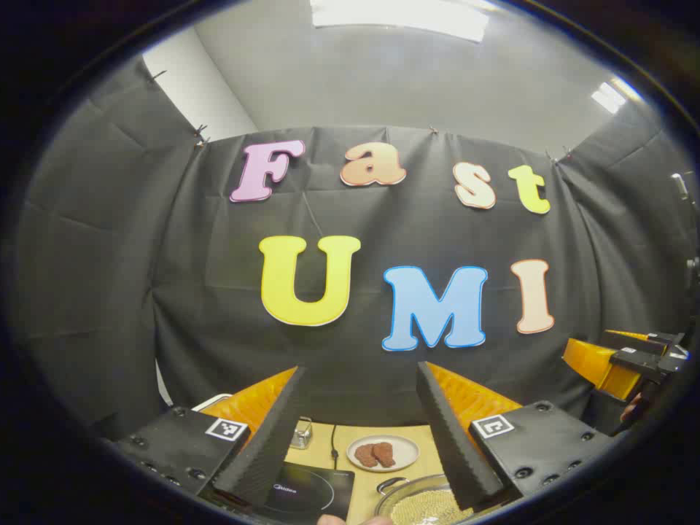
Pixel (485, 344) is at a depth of sixty-six centimetres.
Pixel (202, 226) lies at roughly seventy-eight centimetres from the camera.
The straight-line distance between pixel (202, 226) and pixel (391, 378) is ninety-four centimetres.
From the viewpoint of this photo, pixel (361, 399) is sixty-six centimetres away.
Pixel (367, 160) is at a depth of eighty-three centimetres.
